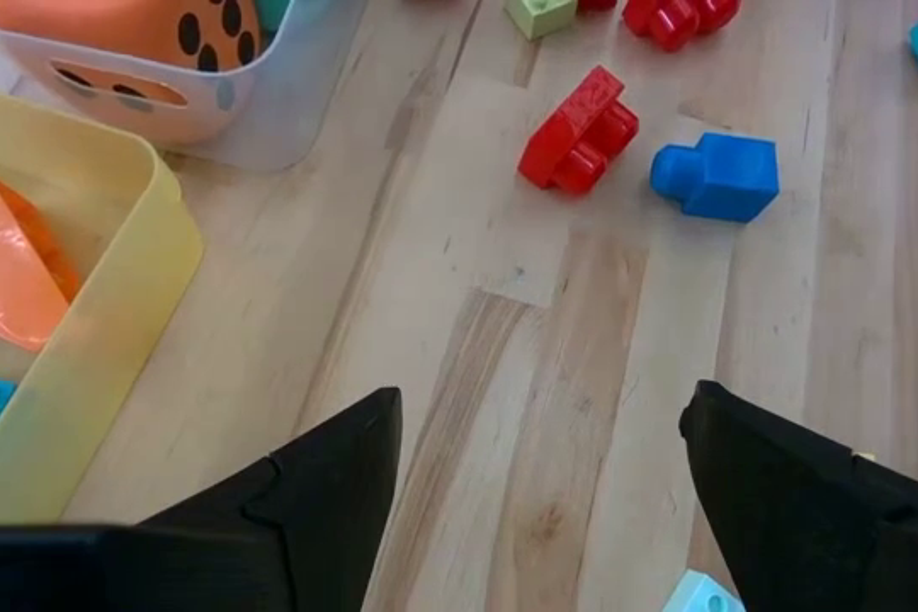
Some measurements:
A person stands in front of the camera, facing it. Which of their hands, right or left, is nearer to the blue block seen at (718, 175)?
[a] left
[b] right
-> [a]
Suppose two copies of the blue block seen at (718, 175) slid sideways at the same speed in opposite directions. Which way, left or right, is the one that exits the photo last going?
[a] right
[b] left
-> [b]
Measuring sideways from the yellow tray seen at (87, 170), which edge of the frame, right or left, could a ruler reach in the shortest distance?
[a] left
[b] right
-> [a]
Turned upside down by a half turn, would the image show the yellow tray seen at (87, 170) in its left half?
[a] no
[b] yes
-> [a]
